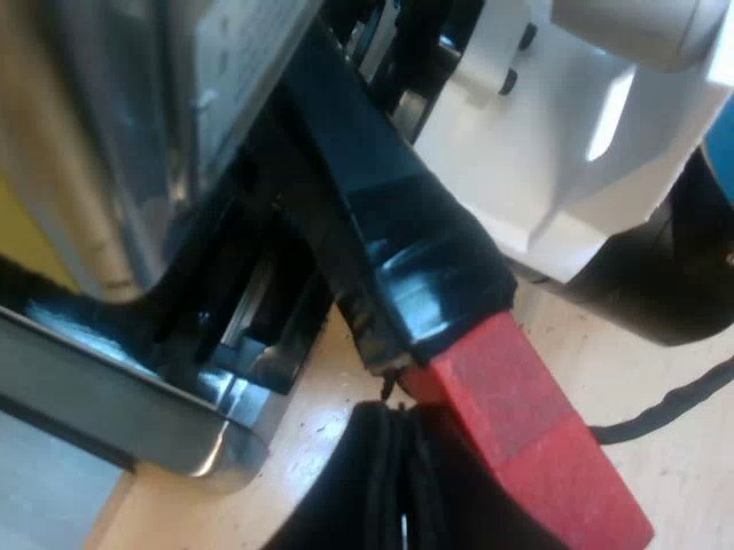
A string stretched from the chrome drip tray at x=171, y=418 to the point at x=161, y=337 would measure 2.9cm.
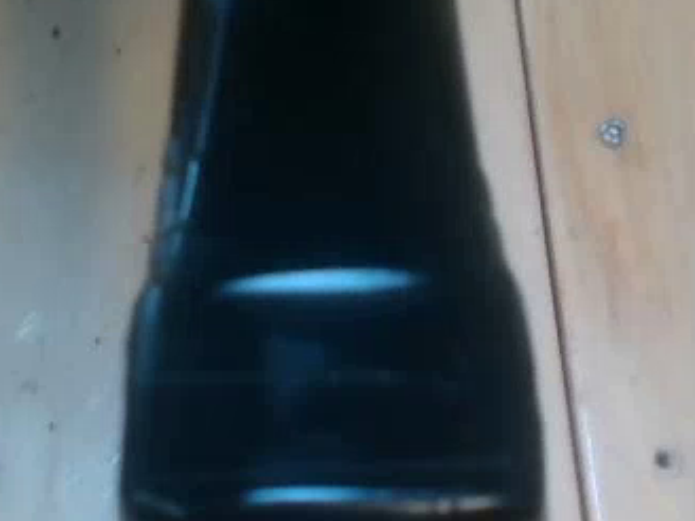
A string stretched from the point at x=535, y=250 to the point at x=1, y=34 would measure 12.5cm.
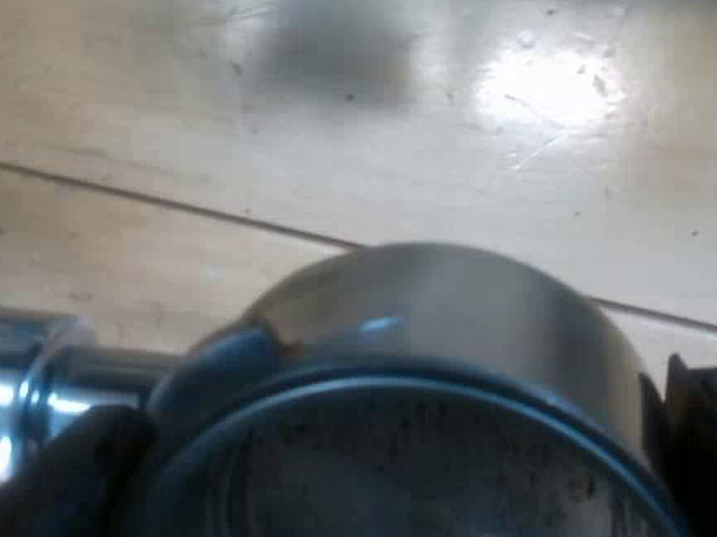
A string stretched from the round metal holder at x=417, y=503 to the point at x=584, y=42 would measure 15.1cm.
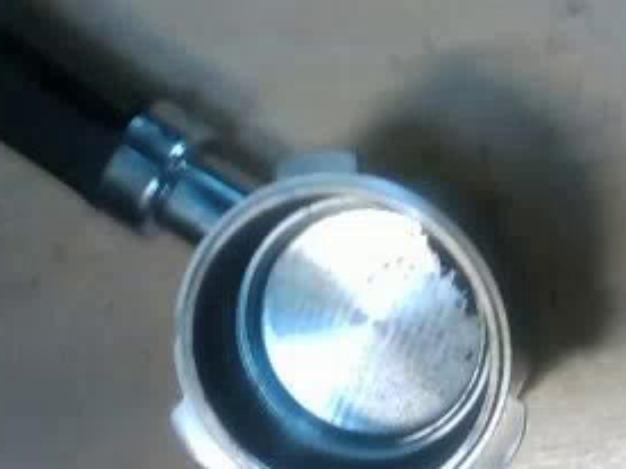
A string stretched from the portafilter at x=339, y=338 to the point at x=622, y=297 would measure 5.2cm.
